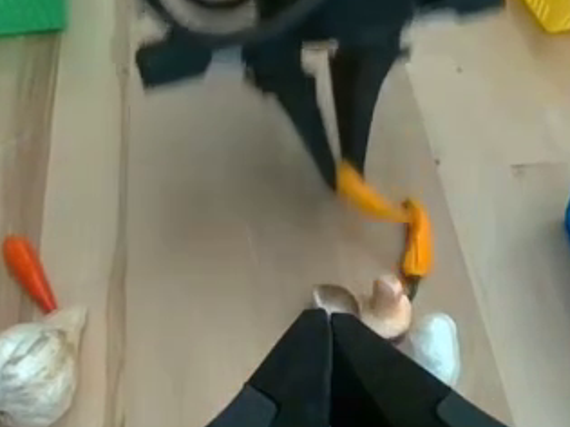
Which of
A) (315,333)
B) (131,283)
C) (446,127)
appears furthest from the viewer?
(446,127)

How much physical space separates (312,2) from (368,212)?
0.415 ft

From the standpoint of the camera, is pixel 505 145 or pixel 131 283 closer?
pixel 131 283

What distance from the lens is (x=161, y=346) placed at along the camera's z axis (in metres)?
0.294

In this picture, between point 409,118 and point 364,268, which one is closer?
point 364,268

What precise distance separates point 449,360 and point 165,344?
5.49 inches

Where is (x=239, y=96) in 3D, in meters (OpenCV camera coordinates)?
(-0.030, -0.076, 0.386)

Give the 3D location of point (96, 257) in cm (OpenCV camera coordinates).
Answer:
(-10.3, 2.4, 31.9)

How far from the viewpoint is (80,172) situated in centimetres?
34.8

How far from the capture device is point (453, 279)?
32.3 cm

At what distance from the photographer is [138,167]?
35.2 centimetres

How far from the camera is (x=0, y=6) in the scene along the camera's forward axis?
0.379m

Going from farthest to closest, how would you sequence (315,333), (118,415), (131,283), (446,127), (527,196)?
(446,127)
(527,196)
(131,283)
(118,415)
(315,333)

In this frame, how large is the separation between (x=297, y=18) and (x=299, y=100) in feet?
0.169

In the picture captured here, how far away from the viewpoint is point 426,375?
78 mm

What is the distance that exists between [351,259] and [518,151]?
5.39 inches

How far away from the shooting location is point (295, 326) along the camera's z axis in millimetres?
97

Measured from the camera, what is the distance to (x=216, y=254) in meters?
0.324

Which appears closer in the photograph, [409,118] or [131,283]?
[131,283]

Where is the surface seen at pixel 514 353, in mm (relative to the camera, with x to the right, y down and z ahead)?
(119, 73, 302)

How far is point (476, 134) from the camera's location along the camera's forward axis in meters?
0.380

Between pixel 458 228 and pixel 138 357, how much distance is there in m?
0.192

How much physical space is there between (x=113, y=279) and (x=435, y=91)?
0.791ft
